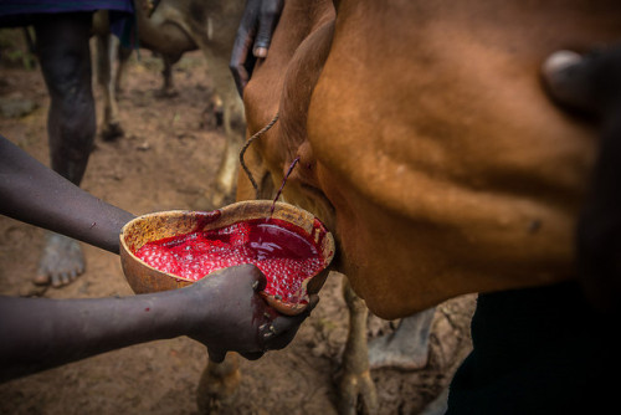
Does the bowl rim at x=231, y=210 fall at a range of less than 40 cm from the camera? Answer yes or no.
no

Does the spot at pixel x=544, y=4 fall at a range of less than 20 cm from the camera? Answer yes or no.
no

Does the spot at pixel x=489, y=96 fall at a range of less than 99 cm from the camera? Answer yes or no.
yes

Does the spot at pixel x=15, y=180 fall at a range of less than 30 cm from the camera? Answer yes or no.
no

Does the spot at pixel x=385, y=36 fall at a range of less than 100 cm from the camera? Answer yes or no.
yes

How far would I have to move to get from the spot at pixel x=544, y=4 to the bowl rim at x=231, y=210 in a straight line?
~371 mm

